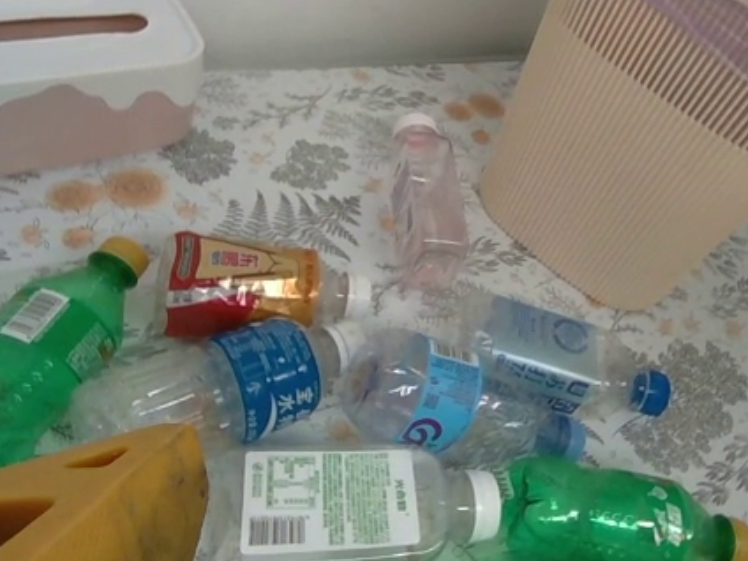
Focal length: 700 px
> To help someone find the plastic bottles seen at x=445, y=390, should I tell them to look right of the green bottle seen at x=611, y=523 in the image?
no
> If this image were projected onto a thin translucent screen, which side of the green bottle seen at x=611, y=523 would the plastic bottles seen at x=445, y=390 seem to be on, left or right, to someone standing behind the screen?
right
